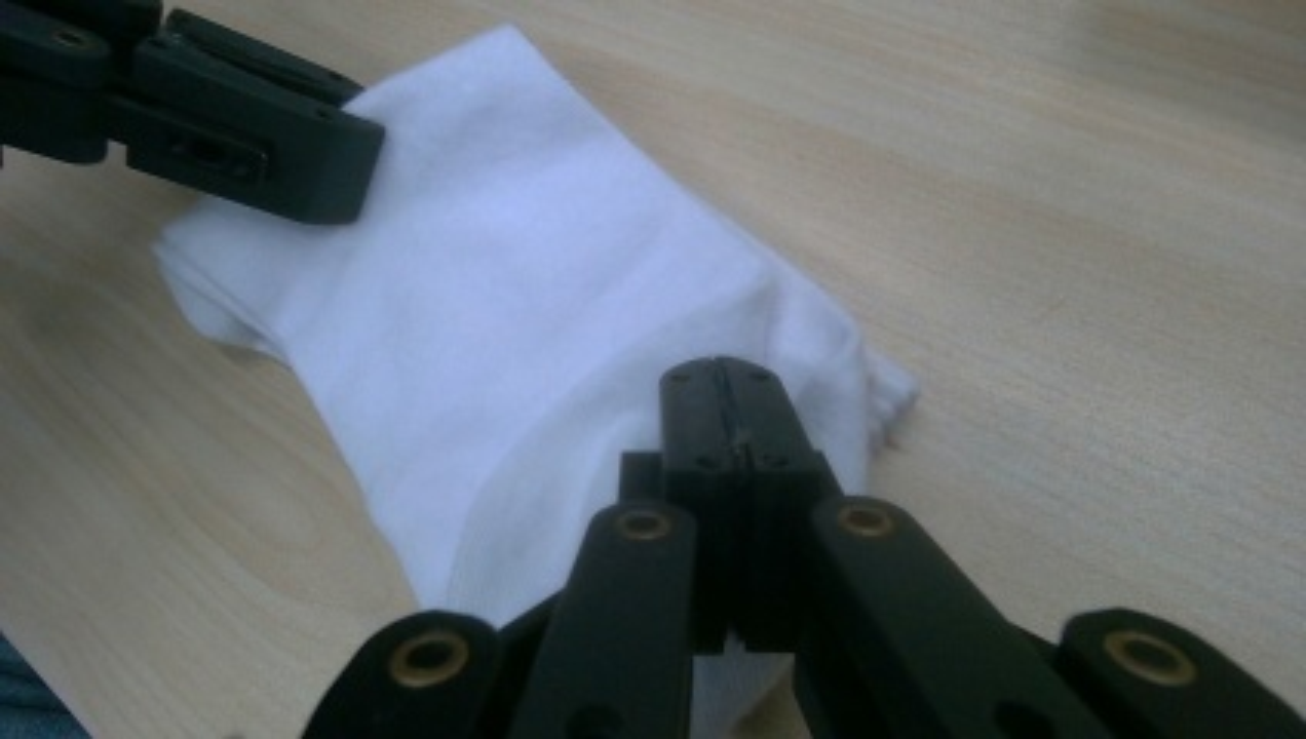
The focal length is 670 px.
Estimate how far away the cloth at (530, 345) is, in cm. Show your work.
True size: about 7.7 cm
Endpoints: (362, 482), (704, 205)
Apparent size = sqrt((704 - 362)^2 + (482 - 205)^2) = 440 px
Distance = focal length * true size / apparent size = 670 * 7.7 / 440 = 11.7 cm
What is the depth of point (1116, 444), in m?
0.110
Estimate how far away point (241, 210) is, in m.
0.150
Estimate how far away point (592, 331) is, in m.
0.106
